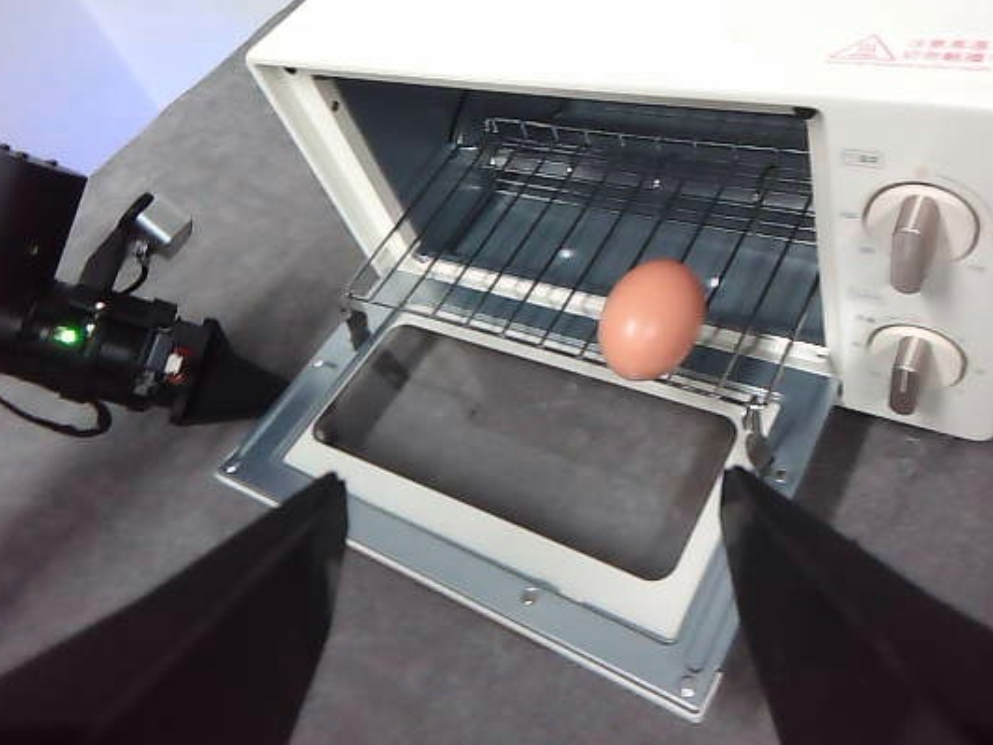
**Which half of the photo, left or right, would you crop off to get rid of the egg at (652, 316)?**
right

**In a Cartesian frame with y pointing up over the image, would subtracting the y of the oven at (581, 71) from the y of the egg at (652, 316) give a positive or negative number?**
negative

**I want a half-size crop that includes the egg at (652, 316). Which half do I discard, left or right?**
left

